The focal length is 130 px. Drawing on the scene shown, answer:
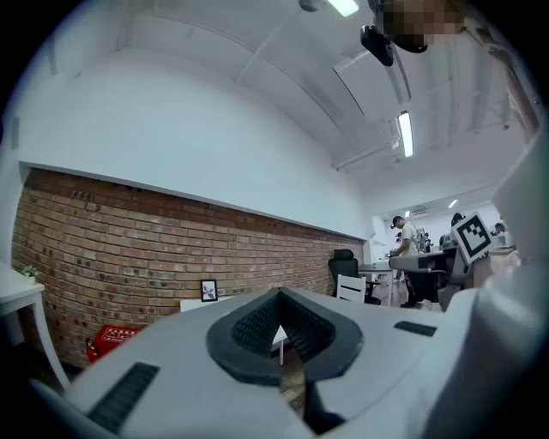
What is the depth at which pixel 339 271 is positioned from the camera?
168.6cm

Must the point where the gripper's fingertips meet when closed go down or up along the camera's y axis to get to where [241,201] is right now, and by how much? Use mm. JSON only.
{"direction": "up", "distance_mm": 194}

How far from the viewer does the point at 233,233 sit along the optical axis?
1.007 m

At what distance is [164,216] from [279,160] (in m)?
1.177

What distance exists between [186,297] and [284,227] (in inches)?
41.82

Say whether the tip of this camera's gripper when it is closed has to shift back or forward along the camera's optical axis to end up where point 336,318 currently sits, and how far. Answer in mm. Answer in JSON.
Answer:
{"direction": "back", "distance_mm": 55}

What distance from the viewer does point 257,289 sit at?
102.2 centimetres

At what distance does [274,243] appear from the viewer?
48.68 inches

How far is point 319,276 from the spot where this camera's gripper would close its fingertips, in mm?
1722

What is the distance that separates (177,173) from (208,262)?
63.7 centimetres

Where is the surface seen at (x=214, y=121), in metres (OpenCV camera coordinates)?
(-0.535, -0.862, 0.895)

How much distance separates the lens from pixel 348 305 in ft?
0.217

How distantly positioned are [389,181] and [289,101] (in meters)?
3.246

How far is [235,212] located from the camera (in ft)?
3.451

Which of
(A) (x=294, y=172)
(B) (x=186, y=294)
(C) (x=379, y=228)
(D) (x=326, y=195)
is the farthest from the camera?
(C) (x=379, y=228)

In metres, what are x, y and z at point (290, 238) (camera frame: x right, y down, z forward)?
(0.158, 0.199, 1.390)

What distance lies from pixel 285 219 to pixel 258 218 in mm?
255

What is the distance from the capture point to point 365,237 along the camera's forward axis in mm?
2910

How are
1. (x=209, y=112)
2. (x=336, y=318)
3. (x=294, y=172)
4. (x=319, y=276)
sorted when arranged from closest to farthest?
(x=336, y=318)
(x=209, y=112)
(x=294, y=172)
(x=319, y=276)

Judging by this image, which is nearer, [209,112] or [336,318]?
[336,318]

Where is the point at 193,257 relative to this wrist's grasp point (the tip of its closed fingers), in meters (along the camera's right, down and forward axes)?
(-0.569, 0.200, 0.668)

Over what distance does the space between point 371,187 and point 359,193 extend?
42.1 cm

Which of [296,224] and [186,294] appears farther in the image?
[296,224]

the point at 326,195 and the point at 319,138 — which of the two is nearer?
the point at 326,195

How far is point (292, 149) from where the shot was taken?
1557 mm

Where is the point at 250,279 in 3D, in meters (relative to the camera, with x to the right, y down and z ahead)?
(-0.213, 0.491, 1.002)

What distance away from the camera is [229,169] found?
36.63 inches
